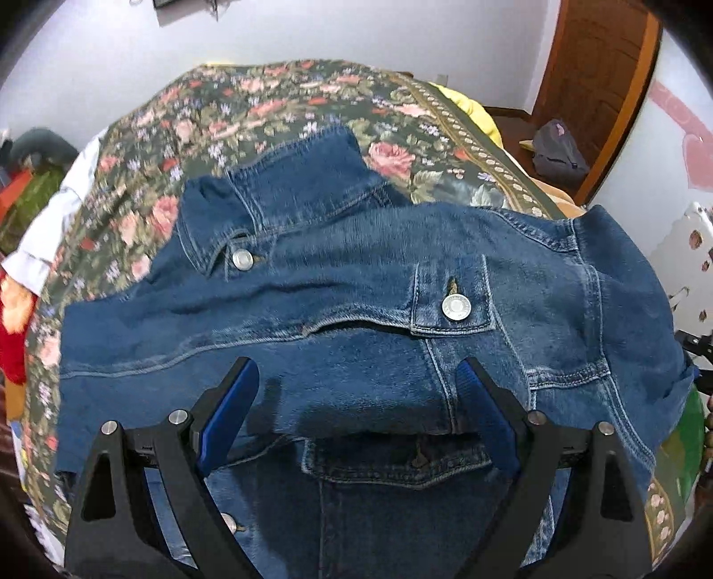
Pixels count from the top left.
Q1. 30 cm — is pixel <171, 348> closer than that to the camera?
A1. Yep.

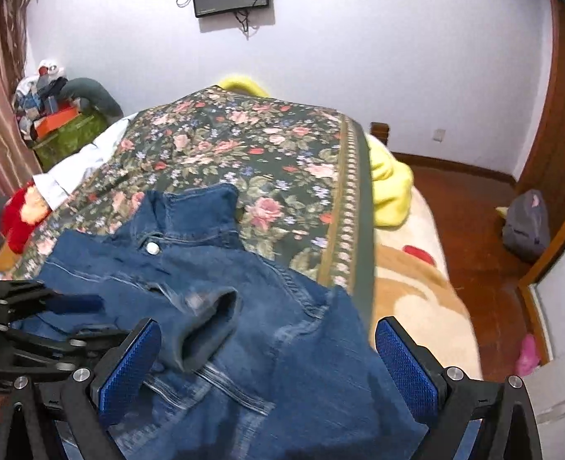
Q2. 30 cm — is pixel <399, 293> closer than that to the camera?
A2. Yep.

